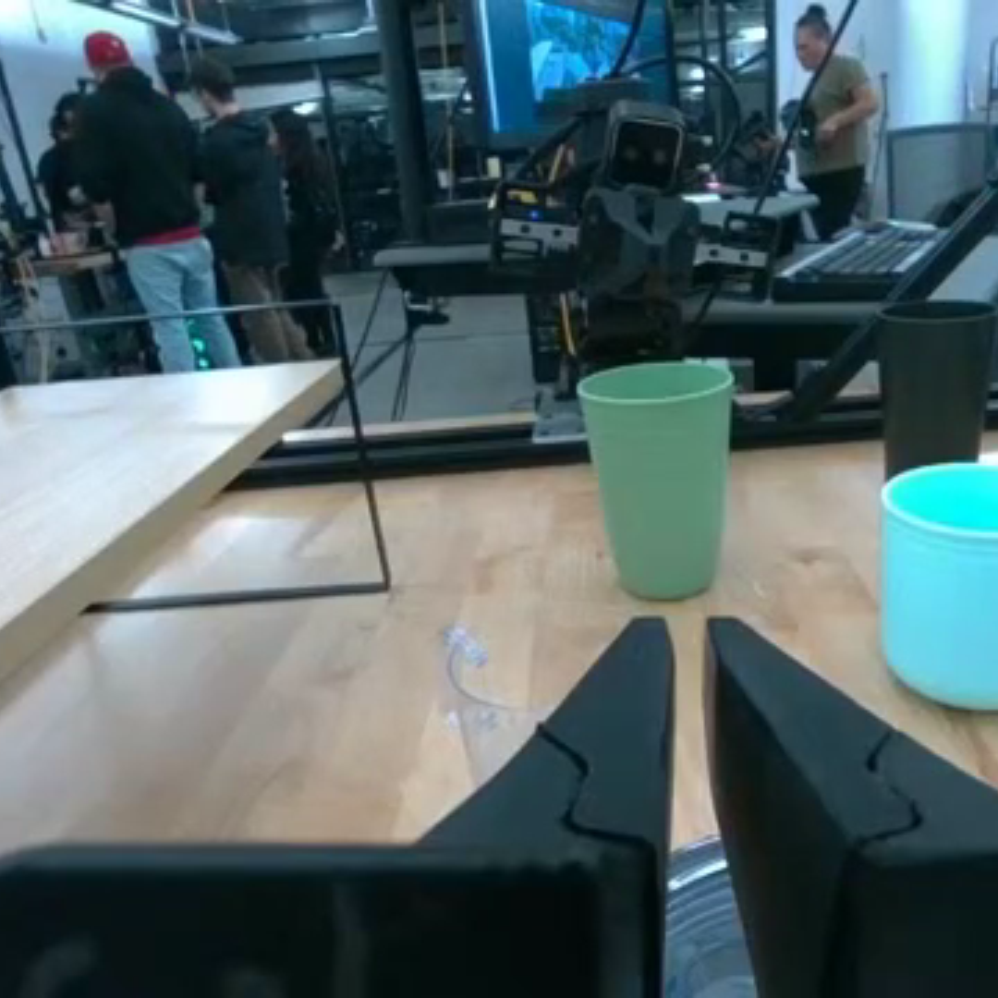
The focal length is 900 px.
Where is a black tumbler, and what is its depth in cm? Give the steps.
Location: (935, 334)
Opposite edges: (882, 390), (988, 390)
Apparent span = 988 - 882 = 106 px
Actual span ≈ 6.5 cm
Depth = focal length × actual span / apparent span = 900 × 6.5 / 106 = 55.2 cm
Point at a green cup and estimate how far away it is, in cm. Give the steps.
Location: (650, 522)
Opposite edges: (657, 364), (657, 597)
Apparent span = 597 - 364 = 233 px
Actual span ≈ 13.7 cm
Depth = focal length × actual span / apparent span = 900 × 13.7 / 233 = 52.9 cm
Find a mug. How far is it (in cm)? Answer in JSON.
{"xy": [991, 555], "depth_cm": 35.2}
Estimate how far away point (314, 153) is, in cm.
456.6
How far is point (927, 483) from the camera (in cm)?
42.1
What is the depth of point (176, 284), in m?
3.911
